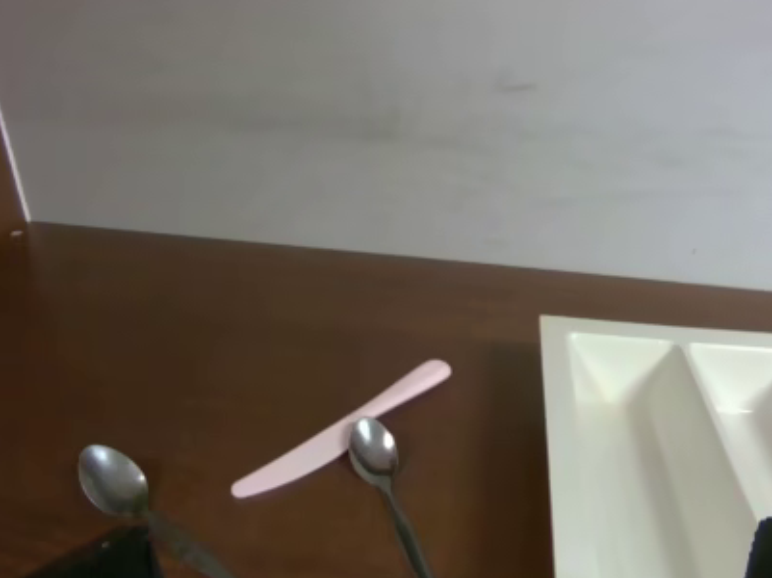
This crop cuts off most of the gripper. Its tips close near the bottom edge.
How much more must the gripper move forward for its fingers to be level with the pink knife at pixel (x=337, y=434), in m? 0.245 m
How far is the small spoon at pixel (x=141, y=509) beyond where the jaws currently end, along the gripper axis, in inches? 7.1 in
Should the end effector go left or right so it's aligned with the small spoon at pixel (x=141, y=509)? left
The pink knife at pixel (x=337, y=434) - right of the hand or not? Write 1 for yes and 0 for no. 0
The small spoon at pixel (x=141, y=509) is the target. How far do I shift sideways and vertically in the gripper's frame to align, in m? 0.165 m left, then 0.152 m down
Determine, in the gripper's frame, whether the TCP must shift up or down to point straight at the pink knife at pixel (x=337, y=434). down
